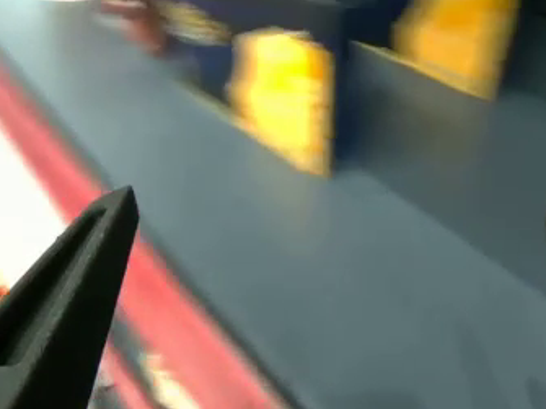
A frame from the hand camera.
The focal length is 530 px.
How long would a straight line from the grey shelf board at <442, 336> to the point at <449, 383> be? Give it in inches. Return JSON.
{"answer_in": 0.9}
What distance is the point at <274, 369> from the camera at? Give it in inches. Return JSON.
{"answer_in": 8.9}
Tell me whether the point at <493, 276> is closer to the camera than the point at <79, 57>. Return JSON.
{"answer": true}
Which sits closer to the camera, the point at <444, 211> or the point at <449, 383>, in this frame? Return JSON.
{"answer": "point at <449, 383>"}
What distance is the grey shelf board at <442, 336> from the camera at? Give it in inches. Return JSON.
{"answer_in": 9.0}
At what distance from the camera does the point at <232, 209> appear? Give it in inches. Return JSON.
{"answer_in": 11.9}
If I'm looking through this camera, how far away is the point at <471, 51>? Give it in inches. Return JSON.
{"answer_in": 14.3}
